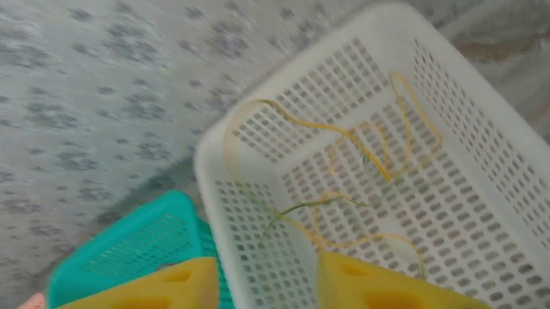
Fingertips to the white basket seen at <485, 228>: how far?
309 millimeters
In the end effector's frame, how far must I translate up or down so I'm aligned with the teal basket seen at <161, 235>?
down by 243 millimeters
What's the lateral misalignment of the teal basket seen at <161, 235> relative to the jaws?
left by 127 millimeters
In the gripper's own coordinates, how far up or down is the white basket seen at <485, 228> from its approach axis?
down by 145 millimeters
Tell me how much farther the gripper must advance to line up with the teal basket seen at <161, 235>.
295 millimeters
